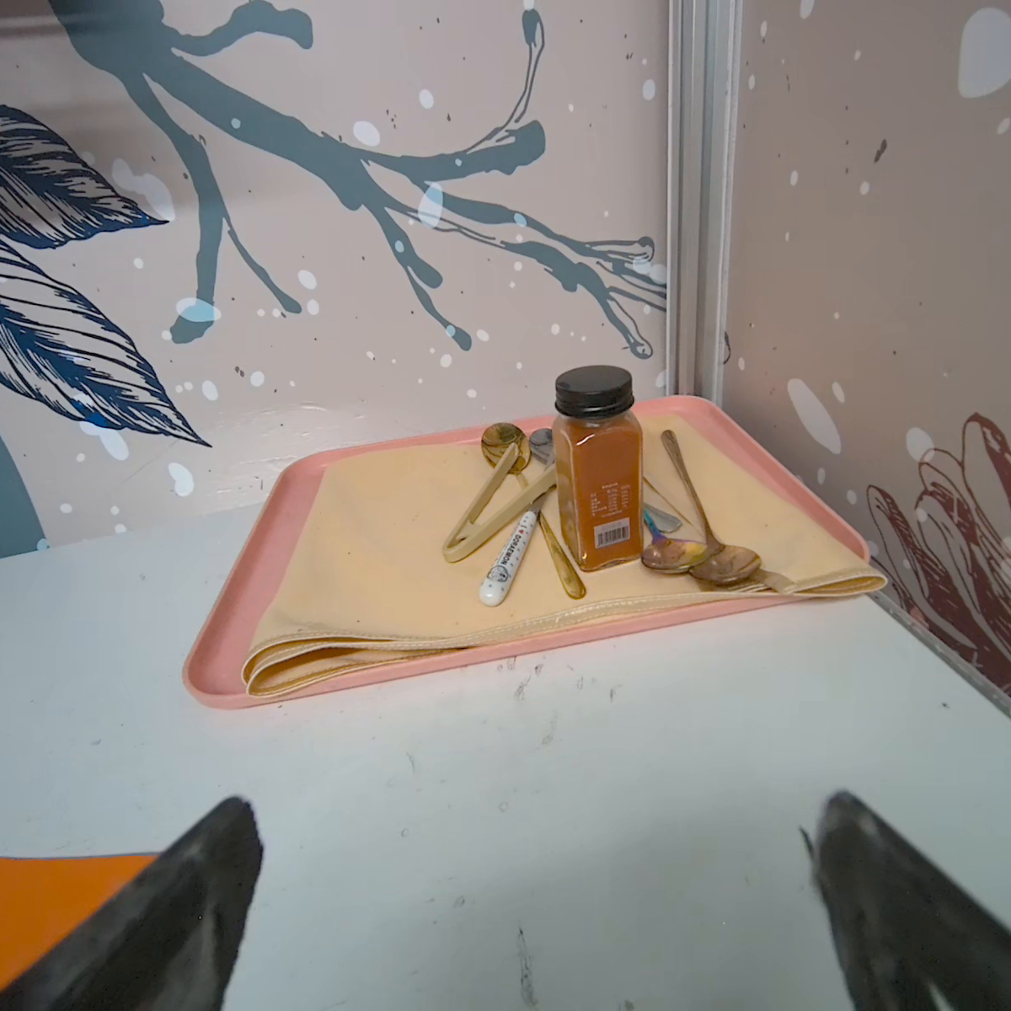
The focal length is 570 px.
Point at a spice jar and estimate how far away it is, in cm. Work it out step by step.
Pixel: (593, 430)
Endpoints: (593, 365), (606, 566)
Apparent span = sqrt((606 - 593)^2 + (566 - 365)^2) = 201 px
True span: about 11.2 cm
Distance = focal length * true span / apparent span = 570 * 11.2 / 201 = 31.8 cm
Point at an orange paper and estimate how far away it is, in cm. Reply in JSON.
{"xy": [15, 903], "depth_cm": 21.9}
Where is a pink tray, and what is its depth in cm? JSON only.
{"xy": [211, 671], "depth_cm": 30.9}
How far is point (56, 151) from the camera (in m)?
0.395
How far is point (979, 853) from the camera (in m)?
0.201
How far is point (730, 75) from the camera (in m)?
0.423
